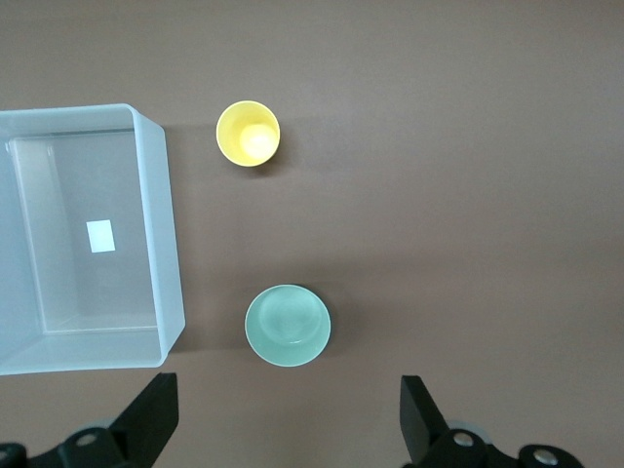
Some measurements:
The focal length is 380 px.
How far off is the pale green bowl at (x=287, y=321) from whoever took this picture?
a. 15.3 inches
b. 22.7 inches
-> b
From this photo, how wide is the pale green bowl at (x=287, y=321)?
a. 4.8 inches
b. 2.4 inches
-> a
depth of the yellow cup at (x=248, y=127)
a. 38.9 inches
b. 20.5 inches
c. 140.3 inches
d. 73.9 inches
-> b
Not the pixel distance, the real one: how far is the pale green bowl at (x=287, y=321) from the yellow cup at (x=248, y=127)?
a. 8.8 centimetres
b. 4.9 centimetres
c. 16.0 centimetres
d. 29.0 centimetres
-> d
